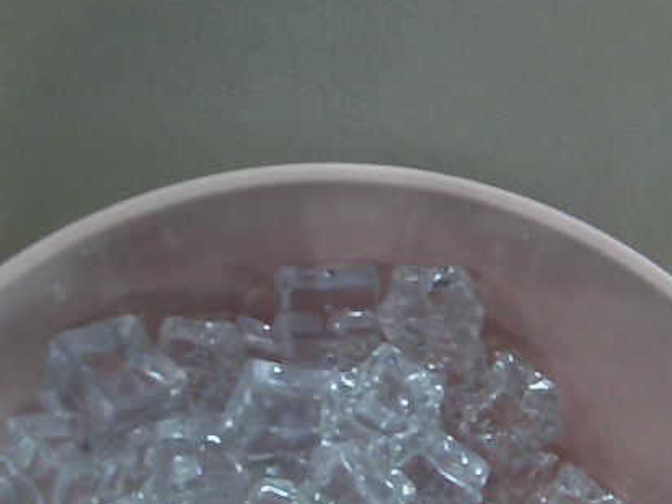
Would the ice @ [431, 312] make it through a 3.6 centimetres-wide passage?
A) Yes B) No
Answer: A
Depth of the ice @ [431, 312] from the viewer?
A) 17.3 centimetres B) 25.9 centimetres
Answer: A
